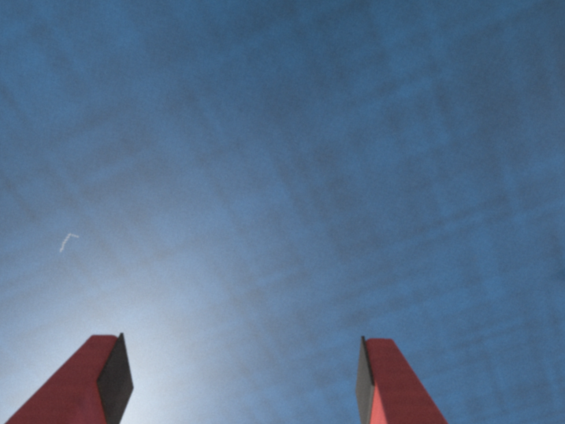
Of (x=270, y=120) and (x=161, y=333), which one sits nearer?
(x=270, y=120)

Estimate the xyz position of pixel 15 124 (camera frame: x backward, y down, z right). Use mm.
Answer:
(-127, -25, -76)

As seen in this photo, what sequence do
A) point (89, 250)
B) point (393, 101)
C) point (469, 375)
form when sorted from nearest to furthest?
point (393, 101) → point (89, 250) → point (469, 375)

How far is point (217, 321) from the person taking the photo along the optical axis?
0.157 metres

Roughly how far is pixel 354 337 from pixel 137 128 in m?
0.102

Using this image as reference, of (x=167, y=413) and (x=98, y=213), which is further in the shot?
(x=167, y=413)

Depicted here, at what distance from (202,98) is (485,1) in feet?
0.254

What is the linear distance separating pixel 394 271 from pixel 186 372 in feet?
0.283

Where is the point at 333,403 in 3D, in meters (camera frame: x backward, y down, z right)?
(-0.174, 0.075, 0.020)

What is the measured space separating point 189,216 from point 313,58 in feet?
0.197

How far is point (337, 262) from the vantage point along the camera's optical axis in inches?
5.75

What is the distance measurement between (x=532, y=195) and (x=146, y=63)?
0.390 ft

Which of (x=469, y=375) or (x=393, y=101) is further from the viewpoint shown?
(x=469, y=375)

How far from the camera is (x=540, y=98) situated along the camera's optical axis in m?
0.123

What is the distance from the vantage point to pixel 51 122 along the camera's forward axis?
0.127 meters

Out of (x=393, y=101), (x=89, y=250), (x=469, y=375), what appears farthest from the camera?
(x=469, y=375)

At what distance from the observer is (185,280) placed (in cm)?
15.0

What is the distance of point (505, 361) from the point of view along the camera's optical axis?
0.539ft

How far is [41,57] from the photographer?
4.68 inches

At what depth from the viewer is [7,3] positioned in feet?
0.372

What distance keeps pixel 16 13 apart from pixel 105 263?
0.076 meters

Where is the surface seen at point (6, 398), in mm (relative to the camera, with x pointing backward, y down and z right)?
(-174, 73, -108)

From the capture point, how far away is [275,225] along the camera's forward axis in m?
0.140
